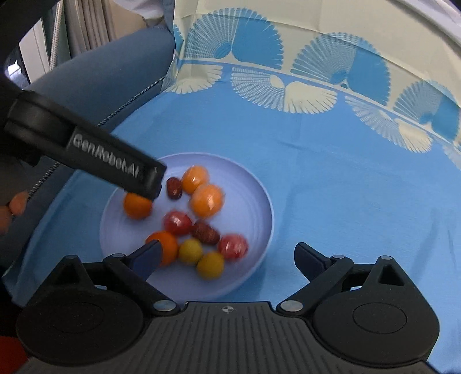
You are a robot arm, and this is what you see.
With an aperture of 2 inches, is the gripper too narrow for the round orange fruit located at (207,200)?

no

Is a gripper opening of 0.5 inches too small to fit around the speckled red fruit located at (232,246)?

yes

The large orange located at (168,242) needs to end up where the round orange fruit located at (207,200) is; how far left/right, up/down and forward/back should it go by the camera's axes? In inches, please. Use signs: + is right and up and forward.

[+1.5, +1.6, +1.1]

